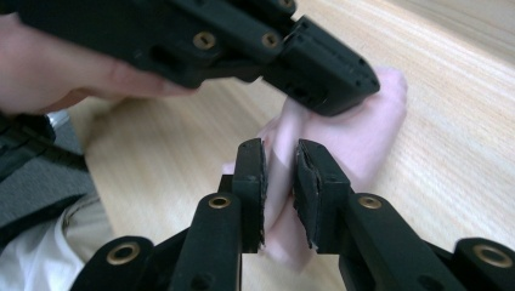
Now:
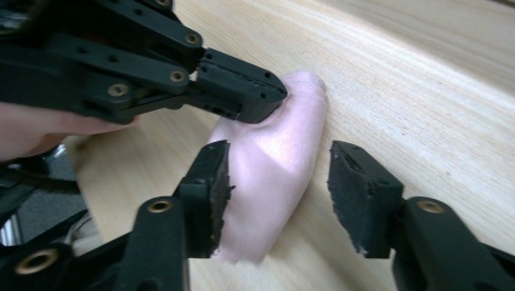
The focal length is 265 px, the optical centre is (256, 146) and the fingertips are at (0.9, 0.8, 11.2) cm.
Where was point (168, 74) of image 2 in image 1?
[260, 35]
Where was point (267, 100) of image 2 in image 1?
[362, 89]
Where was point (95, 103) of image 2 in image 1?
[170, 53]
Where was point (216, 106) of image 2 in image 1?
[302, 86]
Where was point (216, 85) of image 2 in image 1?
[311, 60]
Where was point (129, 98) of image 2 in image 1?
[216, 54]
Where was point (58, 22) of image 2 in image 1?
out of view
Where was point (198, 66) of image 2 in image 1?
[290, 34]
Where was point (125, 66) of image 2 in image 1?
[215, 13]
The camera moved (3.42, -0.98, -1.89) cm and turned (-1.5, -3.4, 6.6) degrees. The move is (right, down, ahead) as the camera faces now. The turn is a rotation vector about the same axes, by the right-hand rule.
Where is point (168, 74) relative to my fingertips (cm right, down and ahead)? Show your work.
In image 1: (260, 35)
Lens distortion: small
Corrected for the turn = (260, 35) rotated by (1.5, 3.4, -6.6) degrees = (262, 26)
Shift in x = 262 − 168 = 94 px
Pixels from centre = 262 − 256 = 6 px
Depth = (focal length × move right − pixels from centre × move ahead) / shift = (265 × 3.42 − 6 × (-1.89)) / 94 = (906.3 − (-11.34)) / 94 = 917.64 / 94 = 9.8 cm
Right of the camera = (x − centre x) × depth / focal length = (168 − 256) × 9.8 / 265 = -3.3 cm
Down from the camera = (y − centre y) × depth / focal length = (74 − 146) × 9.8 / 265 = -2.7 cm
Offset = (right, down, depth) − fingertips = (-3.3, -2.7, 9.8) − (0.9, 0.8, 11.2) = (-4.2, -3.5, -1.4) cm
Between the fingers? no
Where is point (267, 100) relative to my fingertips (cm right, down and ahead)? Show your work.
In image 1: (362, 89)
Lens distortion: small
Corrected for the turn = (362, 89) rotated by (1.5, 3.4, -6.6) degrees = (373, 67)
Shift in x = 373 − 267 = 106 px
Pixels from centre = 373 − 256 = 117 px
Depth = (focal length × move right − pixels from centre × move ahead) / shift = (265 × 3.42 − 117 × (-1.89)) / 106 = (906.3 − (-221.13)) / 106 = 1127.43 / 106 = 10.6 cm
Right of the camera = (x − centre x) × depth / focal length = (267 − 256) × 10.6 / 265 = 0.4 cm
Down from the camera = (y − centre y) × depth / focal length = (100 − 146) × 10.6 / 265 = -1.8 cm
Offset = (right, down, depth) − fingertips = (0.4, -1.8, 10.6) − (0.9, 0.8, 11.2) = (-0.5, -2.6, -0.6) cm
Between the fingers? no
